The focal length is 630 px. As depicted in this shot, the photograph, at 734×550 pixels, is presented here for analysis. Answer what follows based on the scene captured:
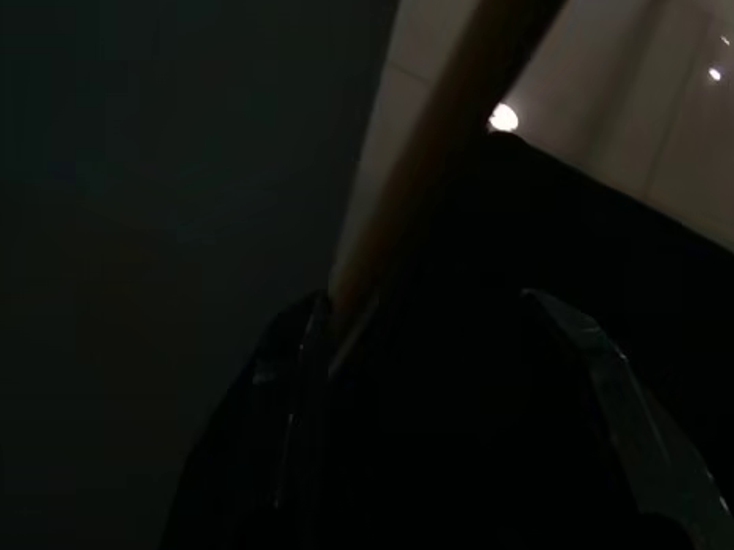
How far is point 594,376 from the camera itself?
0.082 metres

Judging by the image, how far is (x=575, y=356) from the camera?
8.6 cm

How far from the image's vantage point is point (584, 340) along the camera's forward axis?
0.296 ft

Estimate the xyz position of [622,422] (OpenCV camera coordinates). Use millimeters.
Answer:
(31, 18, 76)

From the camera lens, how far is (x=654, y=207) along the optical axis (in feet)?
3.074

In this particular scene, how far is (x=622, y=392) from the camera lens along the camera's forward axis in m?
0.080

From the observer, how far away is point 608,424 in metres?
0.076

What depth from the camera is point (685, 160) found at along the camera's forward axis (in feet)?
3.260

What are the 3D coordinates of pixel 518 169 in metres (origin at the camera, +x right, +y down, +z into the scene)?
(0.225, -0.156, 0.927)

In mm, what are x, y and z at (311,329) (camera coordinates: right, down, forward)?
(-9, 8, 99)

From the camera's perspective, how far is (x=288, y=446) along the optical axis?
0.250ft

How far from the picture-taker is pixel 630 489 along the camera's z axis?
6.9 centimetres
